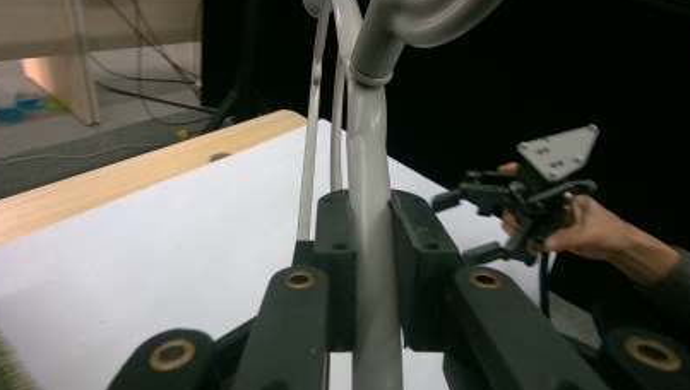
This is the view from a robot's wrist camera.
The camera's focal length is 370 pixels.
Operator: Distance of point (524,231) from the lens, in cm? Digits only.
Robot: 37.5
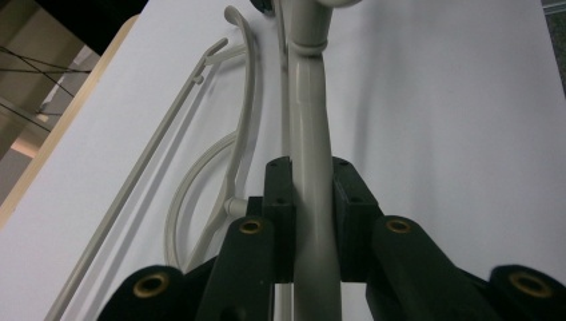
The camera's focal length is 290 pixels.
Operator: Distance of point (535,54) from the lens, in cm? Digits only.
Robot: 18.0
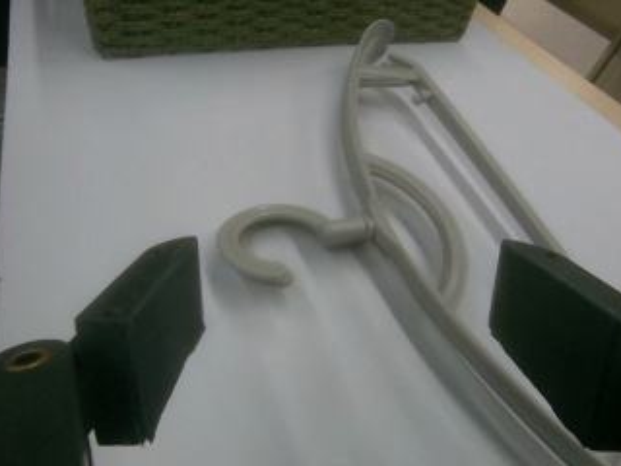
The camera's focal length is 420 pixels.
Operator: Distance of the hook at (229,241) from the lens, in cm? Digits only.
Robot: 23.0
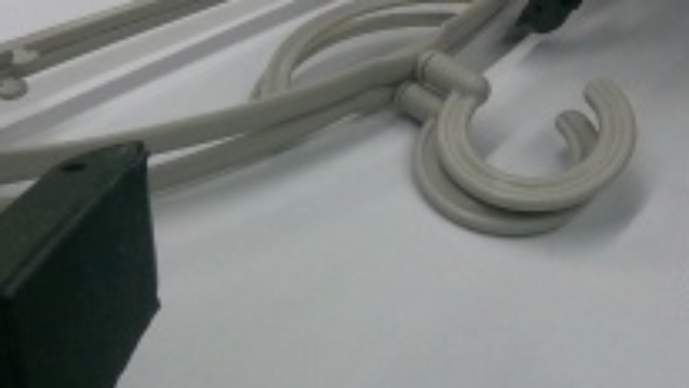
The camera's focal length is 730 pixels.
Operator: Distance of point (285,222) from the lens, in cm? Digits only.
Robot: 24.0
